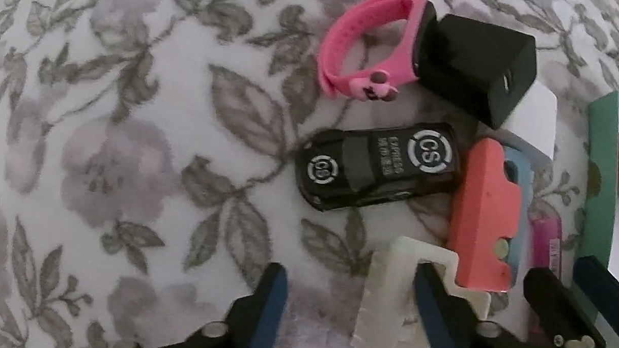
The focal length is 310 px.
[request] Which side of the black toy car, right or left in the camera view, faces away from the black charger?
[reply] left
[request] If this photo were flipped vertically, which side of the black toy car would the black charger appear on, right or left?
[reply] right
